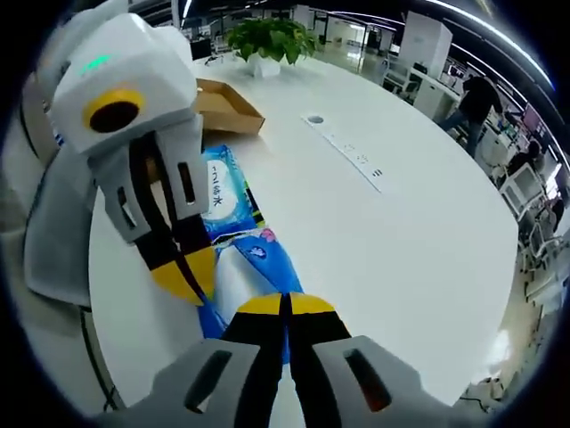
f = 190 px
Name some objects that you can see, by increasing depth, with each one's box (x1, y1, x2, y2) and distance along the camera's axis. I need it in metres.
1. white power strip: [302, 114, 393, 193], 0.328 m
2. brown cardboard box: [194, 78, 265, 134], 0.411 m
3. white office chair: [383, 62, 410, 93], 1.971 m

